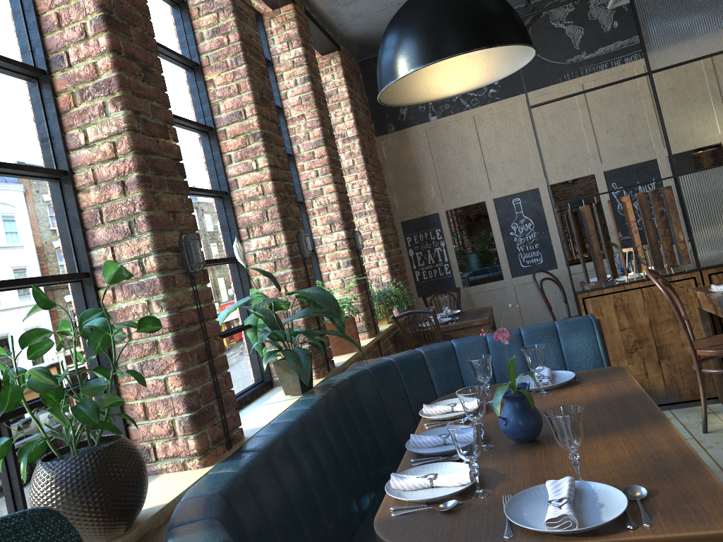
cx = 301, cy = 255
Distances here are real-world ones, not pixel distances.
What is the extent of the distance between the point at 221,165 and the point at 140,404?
5.00 feet

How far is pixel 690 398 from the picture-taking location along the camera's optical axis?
12.7 feet

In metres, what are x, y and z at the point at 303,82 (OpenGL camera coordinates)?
(0.01, 1.20, -4.32)

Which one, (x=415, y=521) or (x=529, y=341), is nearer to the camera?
(x=415, y=521)

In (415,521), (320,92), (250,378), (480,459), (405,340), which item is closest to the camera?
(415,521)

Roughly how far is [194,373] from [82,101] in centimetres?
96

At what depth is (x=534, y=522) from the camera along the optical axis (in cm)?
142

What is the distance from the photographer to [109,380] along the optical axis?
169cm

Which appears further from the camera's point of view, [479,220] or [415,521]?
[479,220]

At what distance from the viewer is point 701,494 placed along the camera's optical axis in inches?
54.5

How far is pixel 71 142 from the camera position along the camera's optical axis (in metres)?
2.04

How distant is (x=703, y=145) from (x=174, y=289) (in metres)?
5.16

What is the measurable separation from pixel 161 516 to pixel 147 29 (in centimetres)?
163

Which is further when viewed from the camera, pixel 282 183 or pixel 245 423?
pixel 282 183

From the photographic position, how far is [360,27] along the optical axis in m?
5.38

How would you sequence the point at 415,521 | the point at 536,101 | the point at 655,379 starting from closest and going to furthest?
the point at 415,521
the point at 655,379
the point at 536,101

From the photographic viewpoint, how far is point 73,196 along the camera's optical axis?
203cm

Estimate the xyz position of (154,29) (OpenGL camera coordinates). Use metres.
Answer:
(-0.70, 1.06, -2.93)

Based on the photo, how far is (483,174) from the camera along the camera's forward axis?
19.3 ft

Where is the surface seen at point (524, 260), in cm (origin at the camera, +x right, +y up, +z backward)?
(208, -5, -581)

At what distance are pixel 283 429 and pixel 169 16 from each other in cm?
211

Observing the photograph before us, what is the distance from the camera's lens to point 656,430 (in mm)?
1819

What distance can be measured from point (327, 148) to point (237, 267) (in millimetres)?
1469
